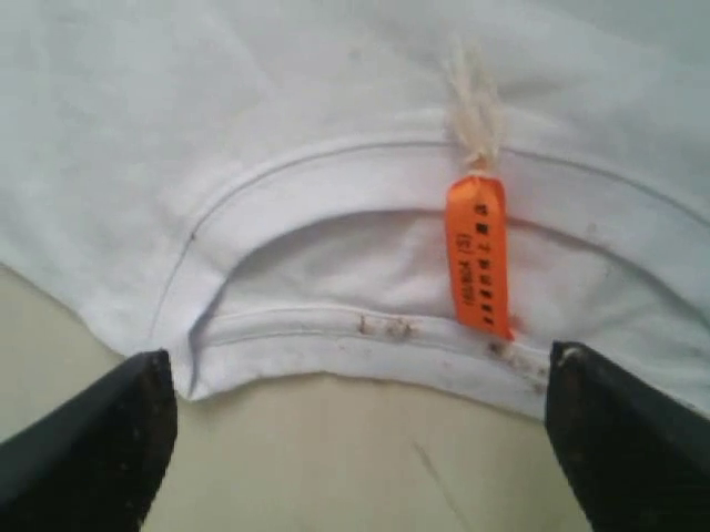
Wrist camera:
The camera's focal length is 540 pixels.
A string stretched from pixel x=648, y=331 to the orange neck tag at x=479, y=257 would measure 5 cm.
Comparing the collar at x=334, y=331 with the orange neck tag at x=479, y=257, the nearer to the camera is the orange neck tag.
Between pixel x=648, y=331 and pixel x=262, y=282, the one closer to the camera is pixel x=648, y=331.
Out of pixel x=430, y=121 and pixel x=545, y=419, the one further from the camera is pixel x=430, y=121.
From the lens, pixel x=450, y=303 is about 15 cm away.
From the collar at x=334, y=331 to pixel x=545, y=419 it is 7 cm.
